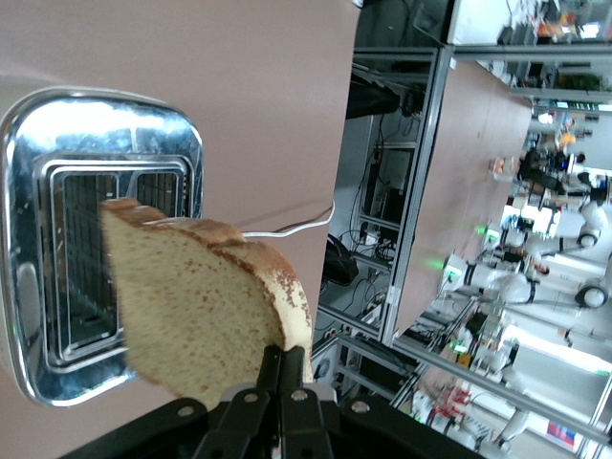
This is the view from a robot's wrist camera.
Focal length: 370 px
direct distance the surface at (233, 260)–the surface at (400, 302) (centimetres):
146.0
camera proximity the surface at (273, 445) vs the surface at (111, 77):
surface at (273, 445)
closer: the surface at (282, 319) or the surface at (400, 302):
surface at (282, 319)
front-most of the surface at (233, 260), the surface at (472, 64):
surface at (233, 260)
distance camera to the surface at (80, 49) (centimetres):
38.7
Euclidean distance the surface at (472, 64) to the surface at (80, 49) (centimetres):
144.4
